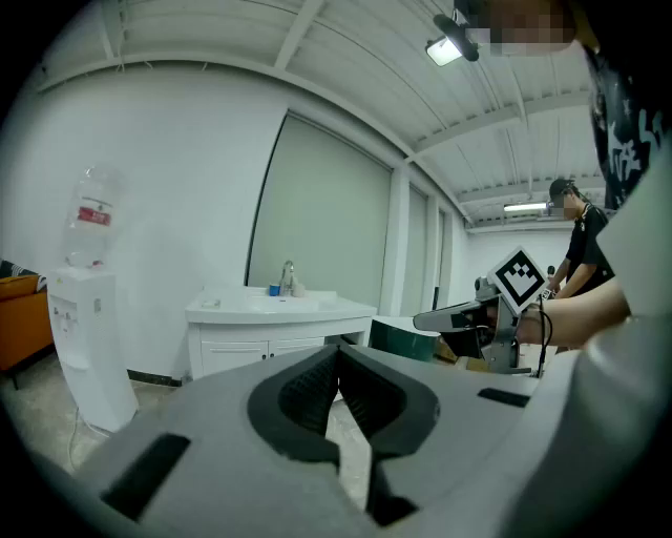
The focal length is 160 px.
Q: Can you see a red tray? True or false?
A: False
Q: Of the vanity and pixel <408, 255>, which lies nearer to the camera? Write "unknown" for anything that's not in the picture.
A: The vanity
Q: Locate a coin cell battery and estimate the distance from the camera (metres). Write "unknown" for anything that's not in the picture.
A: unknown
